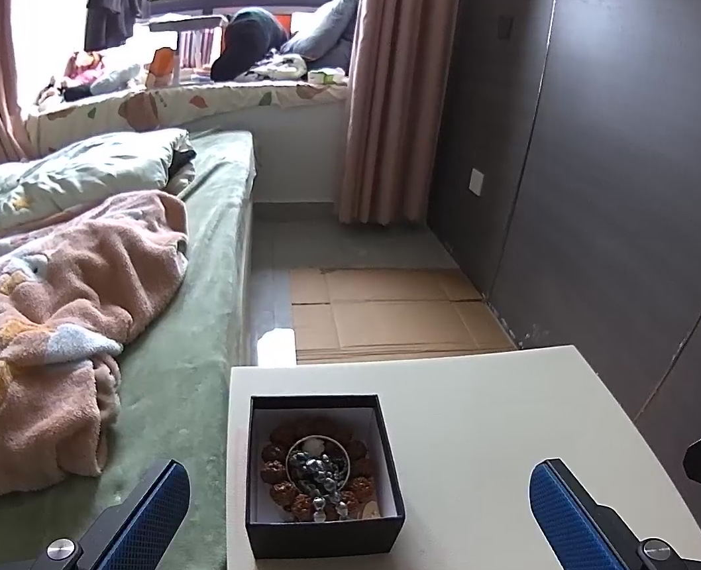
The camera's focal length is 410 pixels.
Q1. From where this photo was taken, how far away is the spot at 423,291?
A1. 143 cm

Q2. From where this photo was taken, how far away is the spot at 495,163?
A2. 131 cm

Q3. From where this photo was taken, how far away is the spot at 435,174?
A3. 182 cm

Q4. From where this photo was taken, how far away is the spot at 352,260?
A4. 159 cm

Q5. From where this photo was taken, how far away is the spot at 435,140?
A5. 169 cm

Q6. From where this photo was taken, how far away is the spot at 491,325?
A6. 128 cm

